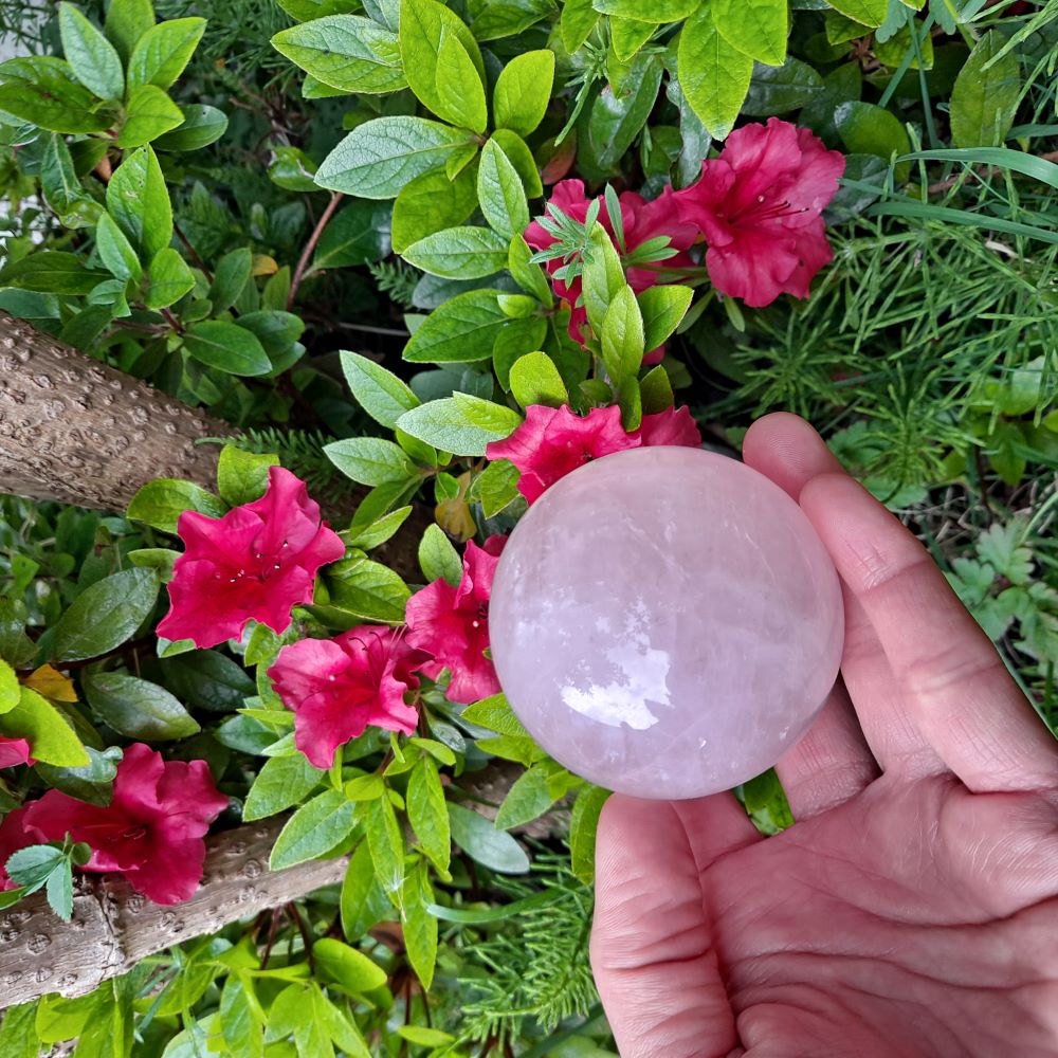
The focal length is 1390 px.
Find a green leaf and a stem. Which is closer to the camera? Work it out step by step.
Green leaf: at (388, 156), depth ≈ 33.5 cm
Stem: at (312, 247), depth ≈ 40.2 cm
Depths: 33.5 < 40.2
Closer: green leaf
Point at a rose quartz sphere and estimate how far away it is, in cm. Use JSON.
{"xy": [667, 622], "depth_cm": 27.7}
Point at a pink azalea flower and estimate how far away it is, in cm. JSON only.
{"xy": [141, 823], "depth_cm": 35.4}
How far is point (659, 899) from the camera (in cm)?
33.6
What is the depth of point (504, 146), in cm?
33.0
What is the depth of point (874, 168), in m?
0.352
